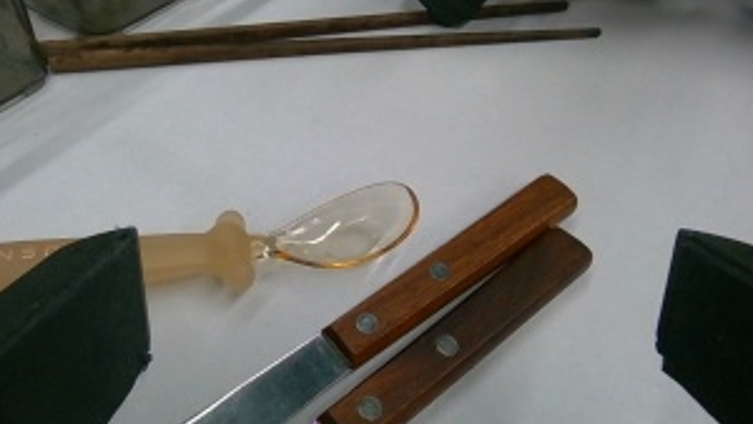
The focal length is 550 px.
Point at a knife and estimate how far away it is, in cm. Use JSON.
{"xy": [367, 417], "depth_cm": 12.7}
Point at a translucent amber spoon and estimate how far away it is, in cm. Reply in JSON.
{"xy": [362, 222], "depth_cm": 17.8}
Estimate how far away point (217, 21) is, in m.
0.246
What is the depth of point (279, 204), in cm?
18.0
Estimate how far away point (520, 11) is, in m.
0.283
